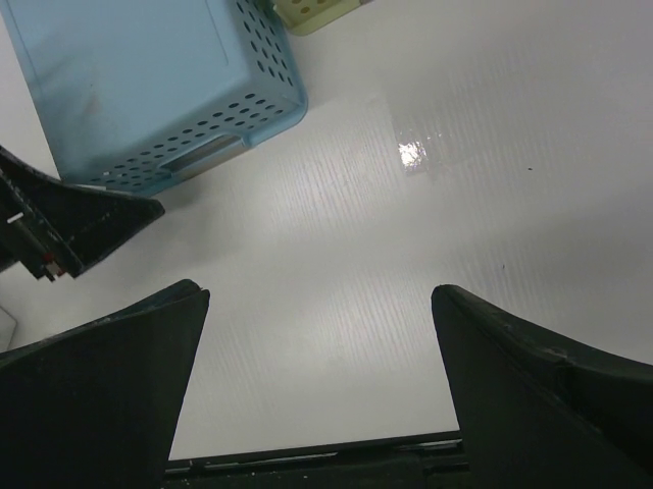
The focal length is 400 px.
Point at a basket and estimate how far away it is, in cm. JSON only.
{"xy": [153, 91], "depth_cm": 28.6}
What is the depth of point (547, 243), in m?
0.29
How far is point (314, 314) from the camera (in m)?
0.36
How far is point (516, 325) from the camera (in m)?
0.10
